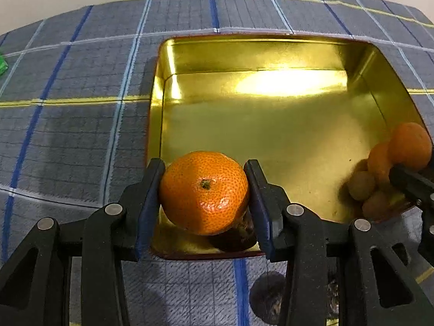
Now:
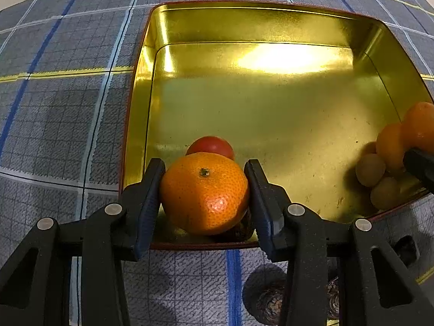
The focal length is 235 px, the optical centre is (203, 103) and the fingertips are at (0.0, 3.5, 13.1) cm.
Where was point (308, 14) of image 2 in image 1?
[305, 42]
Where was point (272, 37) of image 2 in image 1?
[271, 65]
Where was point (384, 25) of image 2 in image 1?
[376, 47]
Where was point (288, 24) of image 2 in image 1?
[285, 52]
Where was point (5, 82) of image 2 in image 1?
[18, 106]
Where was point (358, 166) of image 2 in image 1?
[350, 182]
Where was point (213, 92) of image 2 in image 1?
[218, 116]
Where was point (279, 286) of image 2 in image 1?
[281, 289]
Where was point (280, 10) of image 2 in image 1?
[278, 40]
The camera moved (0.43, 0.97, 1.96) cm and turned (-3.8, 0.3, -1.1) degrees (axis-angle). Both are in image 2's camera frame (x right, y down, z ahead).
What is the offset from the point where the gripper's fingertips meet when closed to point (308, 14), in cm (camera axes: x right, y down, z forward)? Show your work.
In image 1: (305, 42)
Lens distortion: too large to triangulate
Estimated depth ≈ 19.0 cm
Right of the camera ≈ 9.8 cm
Down from the camera ≈ -8.3 cm
Offset = (right, down, depth) - fingertips = (9.8, -8.3, 19.0) - (0.0, 3.5, 13.1) = (9.8, -11.8, 5.9) cm
Is that point where the fingertips would close? no
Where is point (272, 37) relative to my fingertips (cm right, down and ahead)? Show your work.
In image 1: (271, 65)
Lens distortion: too large to triangulate
Estimated depth ≈ 21.5 cm
Right of the camera ≈ 6.7 cm
Down from the camera ≈ -6.4 cm
Offset = (right, down, depth) - fingertips = (6.7, -6.4, 21.5) - (0.0, 3.5, 13.1) = (6.7, -9.9, 8.4) cm
Is that point where the fingertips would close? no
